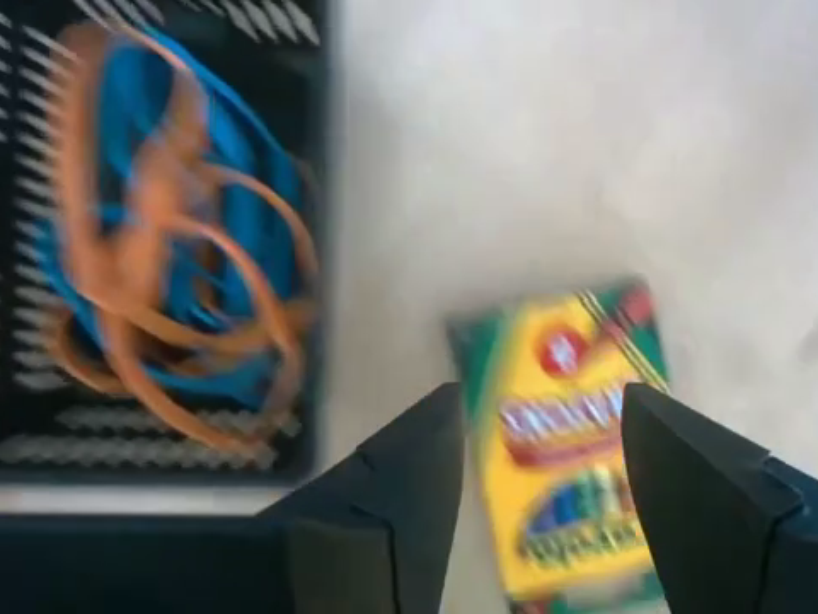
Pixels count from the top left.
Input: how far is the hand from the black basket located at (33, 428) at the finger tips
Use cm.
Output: 15.8 cm
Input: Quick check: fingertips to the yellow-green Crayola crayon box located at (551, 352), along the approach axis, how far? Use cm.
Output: 7.7 cm
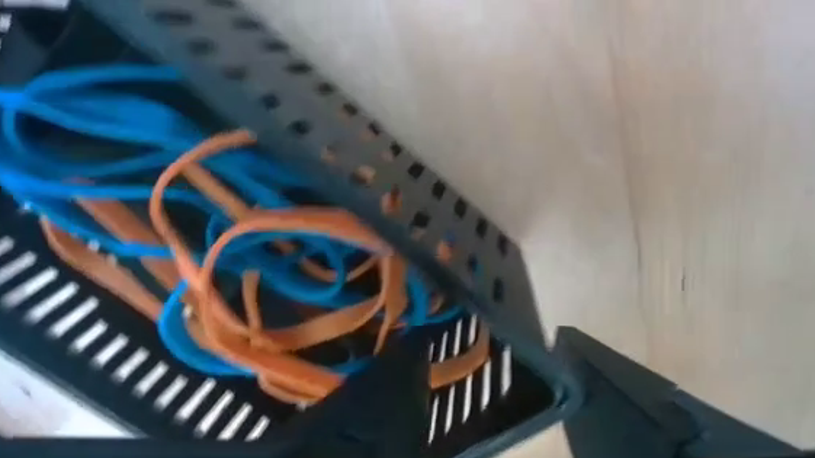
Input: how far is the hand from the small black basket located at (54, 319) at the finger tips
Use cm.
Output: 12.4 cm
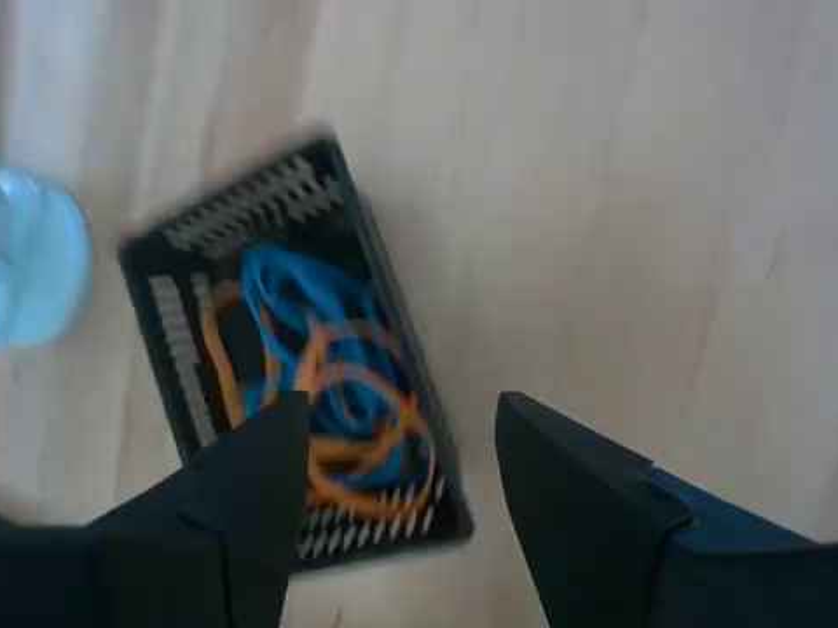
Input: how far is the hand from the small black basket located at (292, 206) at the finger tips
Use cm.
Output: 15.1 cm
